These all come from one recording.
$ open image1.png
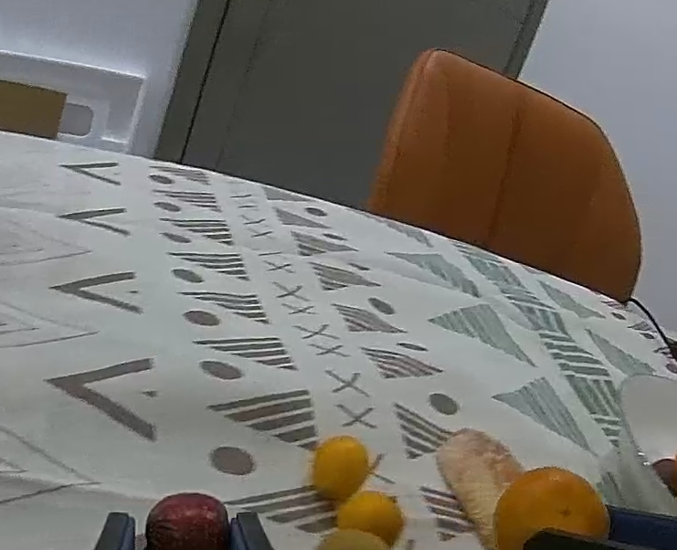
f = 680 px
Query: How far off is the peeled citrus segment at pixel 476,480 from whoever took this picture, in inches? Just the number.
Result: 11.5
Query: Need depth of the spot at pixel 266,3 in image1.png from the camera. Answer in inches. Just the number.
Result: 63.0
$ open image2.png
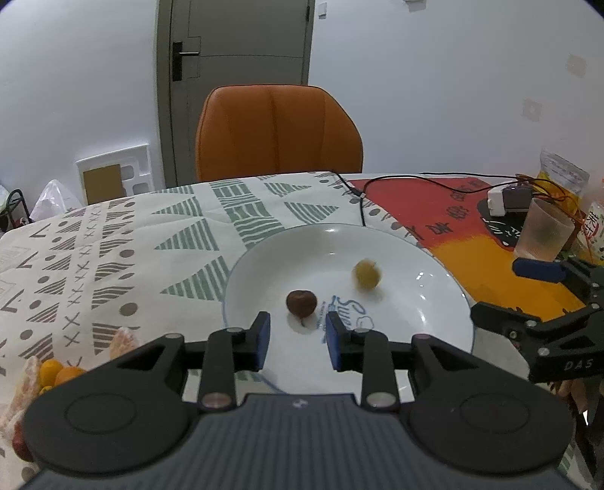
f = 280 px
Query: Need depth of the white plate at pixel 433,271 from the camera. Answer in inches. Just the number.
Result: 10.0
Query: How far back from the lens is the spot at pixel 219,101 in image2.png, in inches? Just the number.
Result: 23.5
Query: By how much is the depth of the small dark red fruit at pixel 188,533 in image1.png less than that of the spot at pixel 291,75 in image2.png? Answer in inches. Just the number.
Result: 51.7
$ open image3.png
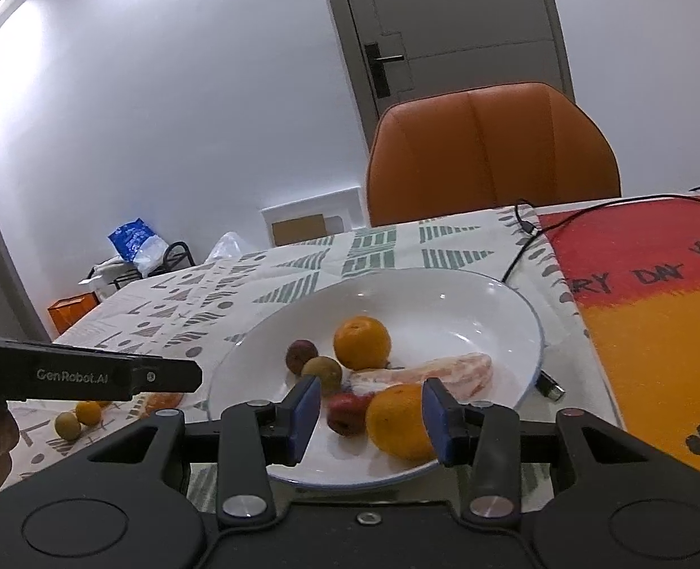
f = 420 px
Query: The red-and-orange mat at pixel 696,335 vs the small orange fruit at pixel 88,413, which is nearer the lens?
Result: red-and-orange mat
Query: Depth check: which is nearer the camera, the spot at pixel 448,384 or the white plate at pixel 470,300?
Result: spot at pixel 448,384
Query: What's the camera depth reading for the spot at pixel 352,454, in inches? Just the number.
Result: 8.6
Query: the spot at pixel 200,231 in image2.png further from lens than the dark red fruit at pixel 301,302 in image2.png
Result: yes
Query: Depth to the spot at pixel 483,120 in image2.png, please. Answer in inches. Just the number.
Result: 25.2
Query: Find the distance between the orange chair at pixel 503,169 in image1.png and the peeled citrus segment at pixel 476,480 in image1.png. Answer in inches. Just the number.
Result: 27.1
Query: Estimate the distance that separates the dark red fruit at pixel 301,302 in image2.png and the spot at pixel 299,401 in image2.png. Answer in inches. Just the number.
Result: 6.5
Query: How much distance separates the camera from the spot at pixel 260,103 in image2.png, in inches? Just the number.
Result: 26.3
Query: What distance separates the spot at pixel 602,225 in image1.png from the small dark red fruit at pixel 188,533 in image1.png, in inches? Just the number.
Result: 36.7
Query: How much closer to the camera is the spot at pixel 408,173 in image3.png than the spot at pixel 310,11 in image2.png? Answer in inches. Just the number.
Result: 19.0
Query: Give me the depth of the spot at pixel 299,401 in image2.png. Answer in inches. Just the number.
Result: 2.3
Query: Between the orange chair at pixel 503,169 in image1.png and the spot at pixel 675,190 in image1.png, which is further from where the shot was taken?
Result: spot at pixel 675,190 in image1.png
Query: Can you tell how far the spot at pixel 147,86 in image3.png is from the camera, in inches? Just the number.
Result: 66.3
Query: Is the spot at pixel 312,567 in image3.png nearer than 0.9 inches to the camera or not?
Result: no
